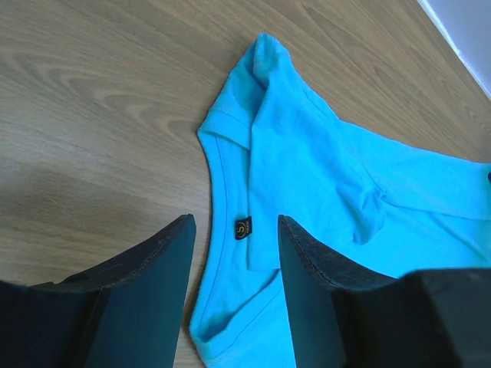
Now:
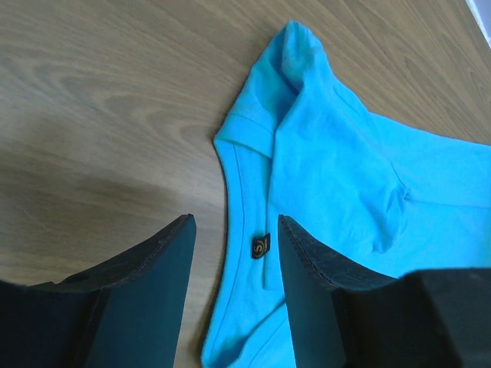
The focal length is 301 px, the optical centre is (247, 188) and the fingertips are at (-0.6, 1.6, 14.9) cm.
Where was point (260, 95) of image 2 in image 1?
[237, 95]
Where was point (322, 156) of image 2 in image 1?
[296, 149]
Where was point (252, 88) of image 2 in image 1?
[230, 89]
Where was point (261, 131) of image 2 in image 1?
[238, 125]
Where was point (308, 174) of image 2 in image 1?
[284, 165]
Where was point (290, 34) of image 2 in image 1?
[260, 43]
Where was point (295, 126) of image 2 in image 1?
[269, 121]
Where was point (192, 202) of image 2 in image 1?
[180, 186]
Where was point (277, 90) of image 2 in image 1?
[251, 91]
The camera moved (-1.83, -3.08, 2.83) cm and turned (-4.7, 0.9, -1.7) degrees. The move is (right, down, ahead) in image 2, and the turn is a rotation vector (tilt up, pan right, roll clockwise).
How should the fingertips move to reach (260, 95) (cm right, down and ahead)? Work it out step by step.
Same point in image 1: (237, 95)
Lens distortion: small
Corrected for the turn = (237, 95) rotated by (4.7, -0.9, 1.7) degrees = (235, 67)
Shift in y = 67 - 95 = -28 px
Pixels from centre = 67 - 188 = -121 px
Depth = (focal length · move down - pixels from centre · move ahead) / shift = (301 · (-3.08) - (-121) · 2.83) / (-28) = (-927.08 - (-342.43)) / (-28) = -584.65 / (-28) = 20.9 cm
Right of the camera = (x - centre x) · depth / focal length = (260 - 247) · 20.9 / 301 = 0.9 cm
Down from the camera = (y - centre y) · depth / focal length = (95 - 188) · 20.9 / 301 = -6.5 cm
Offset = (right, down, depth) - fingertips = (0.9, -6.5, 20.9) - (-0.6, 1.6, 14.9) = (1.5, -8.1, 6.0) cm
Is that point where the fingertips would close? no
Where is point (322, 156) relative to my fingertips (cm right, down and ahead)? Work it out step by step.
Same point in image 1: (296, 149)
Lens distortion: small
Corrected for the turn = (296, 149) rotated by (4.7, -0.9, 1.7) degrees = (293, 125)
Shift in y = 125 - 156 = -31 px
Pixels from centre = 125 - 188 = -63 px
Depth = (focal length · move down - pixels from centre · move ahead) / shift = (301 · (-3.08) - (-63) · 2.83) / (-31) = (-927.08 - (-178.29)) / (-31) = -748.79 / (-31) = 24.2 cm
Right of the camera = (x - centre x) · depth / focal length = (322 - 247) · 24.2 / 301 = 6.0 cm
Down from the camera = (y - centre y) · depth / focal length = (156 - 188) · 24.2 / 301 = -2.6 cm
Offset = (right, down, depth) - fingertips = (6.0, -2.6, 24.2) - (-0.6, 1.6, 14.9) = (6.6, -4.2, 9.3) cm
Is that point where the fingertips would close? no
